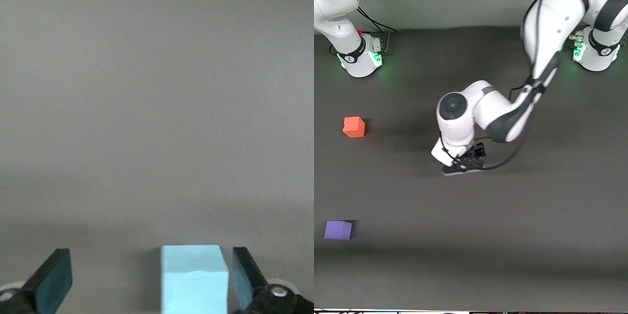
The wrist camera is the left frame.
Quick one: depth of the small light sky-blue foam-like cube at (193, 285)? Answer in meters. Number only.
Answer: 0.253
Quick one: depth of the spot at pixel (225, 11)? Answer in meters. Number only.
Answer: 0.275
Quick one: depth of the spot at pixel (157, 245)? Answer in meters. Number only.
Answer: 0.301
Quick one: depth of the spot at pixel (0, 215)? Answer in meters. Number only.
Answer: 0.305
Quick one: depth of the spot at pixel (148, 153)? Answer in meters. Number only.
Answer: 0.291
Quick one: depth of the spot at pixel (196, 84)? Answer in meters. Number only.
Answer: 0.282
